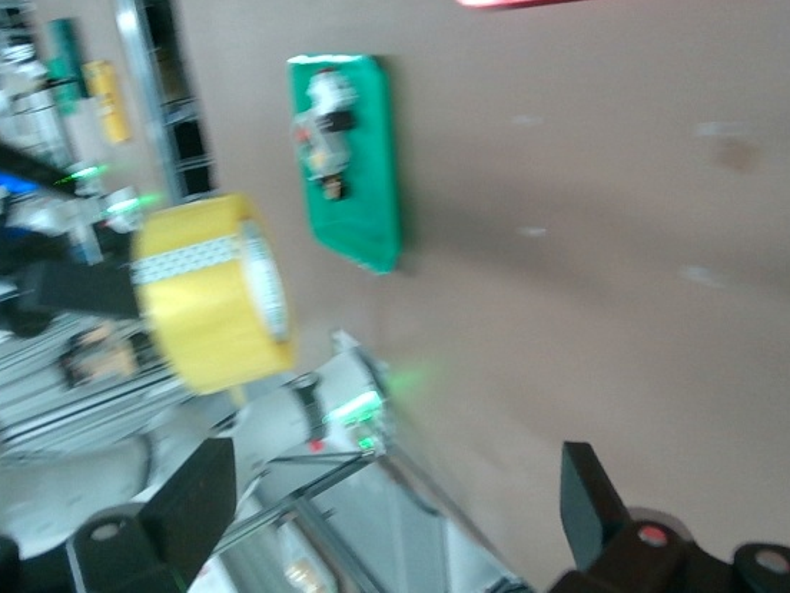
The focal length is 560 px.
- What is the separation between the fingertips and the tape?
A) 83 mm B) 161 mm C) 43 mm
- B
